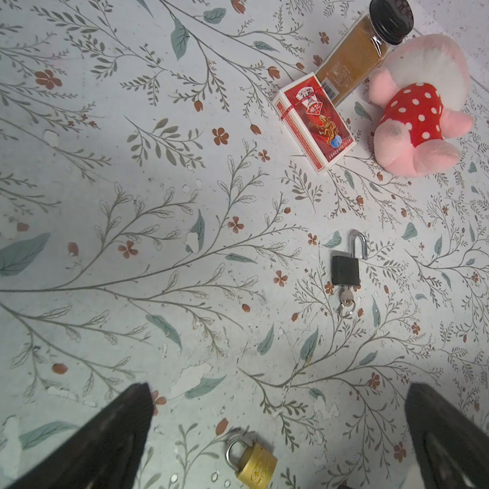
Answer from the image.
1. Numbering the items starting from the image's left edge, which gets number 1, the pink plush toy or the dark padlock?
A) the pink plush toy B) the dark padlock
B
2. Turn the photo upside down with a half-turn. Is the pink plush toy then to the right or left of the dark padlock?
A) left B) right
A
